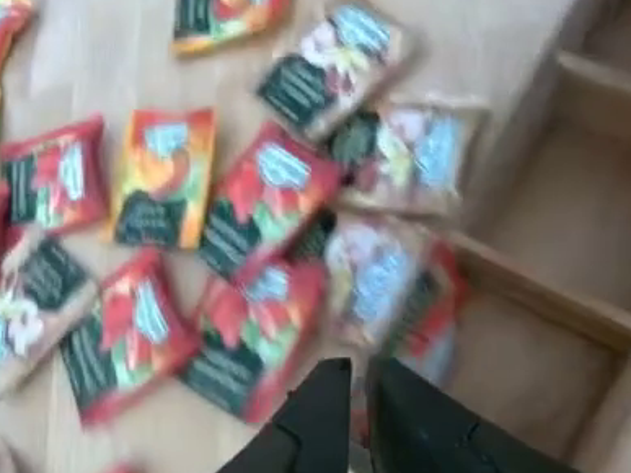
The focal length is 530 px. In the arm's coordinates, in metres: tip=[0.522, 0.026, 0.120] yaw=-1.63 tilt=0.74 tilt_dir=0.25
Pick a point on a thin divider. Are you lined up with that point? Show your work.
Thin divider: at (597, 320)
Spot straight below the gripper: (403, 418)
Error right in the picture ~ 0.076 m
Error up in the picture ~ 0.034 m
Picture right, in the arm's axes = (cos(yaw), sin(yaw)) = (cos(-1.63), sin(-1.63)) = (-0.059, -0.998)
Picture up, in the arm's axes = (-sin(yaw), cos(yaw)) = (0.998, -0.059)
Move = error right * picture right + error up * picture up = 0.076 * (-0.059, -0.998) + 0.034 * (0.998, -0.059) = (0.029, -0.078) m
Target = tip + move = (0.522, 0.026) + (0.029, -0.078) = (0.551, -0.052) m
Length of the move = sqrt(0.029**2 + (-0.078)**2) = 0.083 m
Lined up (within 0.02 m)? 0.083 >= 0.02, so no
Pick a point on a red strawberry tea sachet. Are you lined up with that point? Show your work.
Red strawberry tea sachet: at (274, 191)
Spot straight below the gripper: (403, 418)
Error right in the picture ~ -0.053 m
Error up in the picture ~ 0.106 m
Picture right, in the arm's axes = (cos(yaw), sin(yaw)) = (cos(-1.63), sin(-1.63)) = (-0.059, -0.998)
Picture up, in the arm's axes = (-sin(yaw), cos(yaw)) = (0.998, -0.059)
Move = error right * picture right + error up * picture up = -0.053 * (-0.059, -0.998) + 0.106 * (0.998, -0.059) = (0.109, 0.047) m
Target = tip + move = (0.522, 0.026) + (0.109, 0.047) = (0.631, 0.073) m
Length of the move = sqrt(0.109**2 + 0.047**2) = 0.119 m
Lined up (within 0.02 m)? 0.119 >= 0.02, so no
